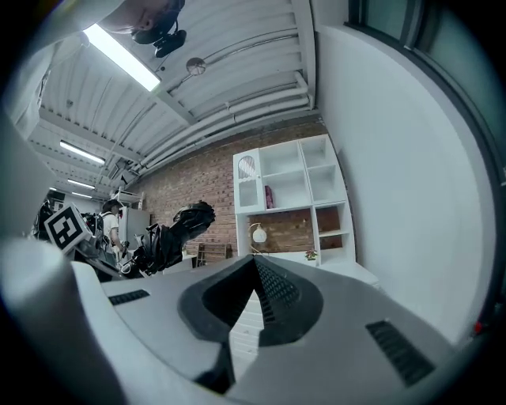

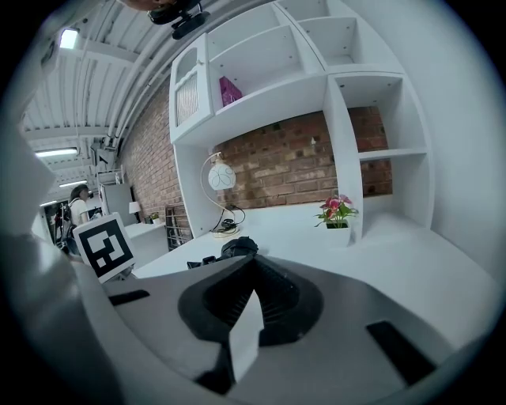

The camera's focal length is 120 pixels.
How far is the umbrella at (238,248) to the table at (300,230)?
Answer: 28cm.
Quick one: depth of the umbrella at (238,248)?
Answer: 30cm.
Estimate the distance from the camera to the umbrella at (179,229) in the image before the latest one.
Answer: 24cm.
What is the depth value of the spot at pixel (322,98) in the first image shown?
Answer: 113cm.
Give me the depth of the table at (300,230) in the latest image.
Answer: 46cm.
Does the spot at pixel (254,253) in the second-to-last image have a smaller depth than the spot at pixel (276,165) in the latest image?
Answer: No.
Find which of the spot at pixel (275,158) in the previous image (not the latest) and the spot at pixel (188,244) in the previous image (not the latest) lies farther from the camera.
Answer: The spot at pixel (188,244) in the previous image (not the latest).
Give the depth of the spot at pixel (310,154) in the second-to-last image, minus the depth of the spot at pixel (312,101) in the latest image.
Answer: 90cm.
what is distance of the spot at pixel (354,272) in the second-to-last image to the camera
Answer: 60cm.
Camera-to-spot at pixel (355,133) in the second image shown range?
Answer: 45cm.
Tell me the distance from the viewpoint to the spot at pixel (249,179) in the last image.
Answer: 75cm.
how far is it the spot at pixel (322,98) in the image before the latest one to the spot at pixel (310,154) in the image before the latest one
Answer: 81cm.
